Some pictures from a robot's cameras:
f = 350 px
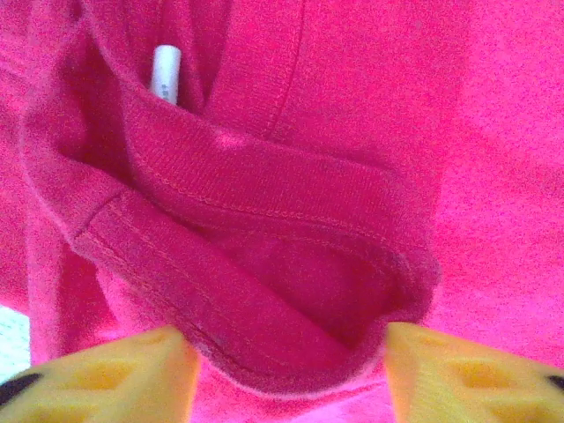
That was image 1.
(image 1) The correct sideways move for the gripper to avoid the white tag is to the right.
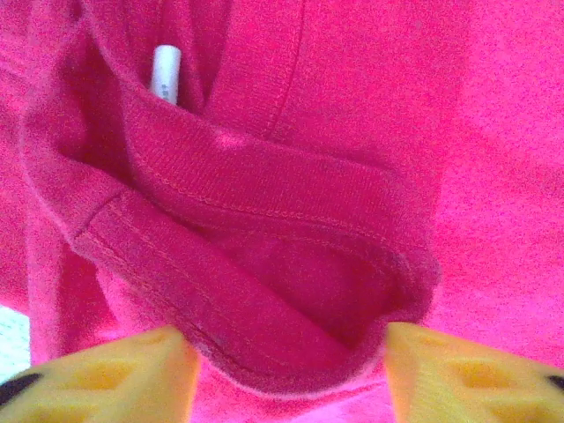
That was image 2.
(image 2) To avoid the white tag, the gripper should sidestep right.
